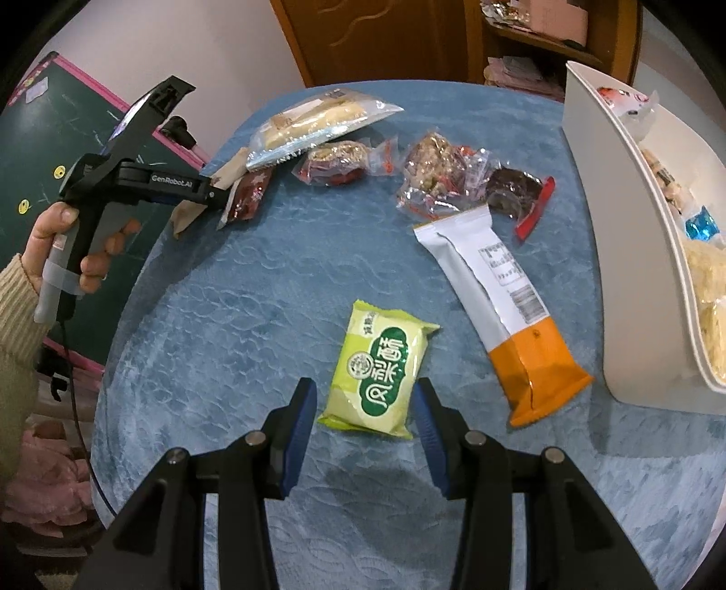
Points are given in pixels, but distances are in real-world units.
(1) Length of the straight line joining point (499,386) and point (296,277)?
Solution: 14.2cm
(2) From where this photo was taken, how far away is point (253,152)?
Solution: 19.7cm
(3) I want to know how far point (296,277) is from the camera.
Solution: 18.1cm
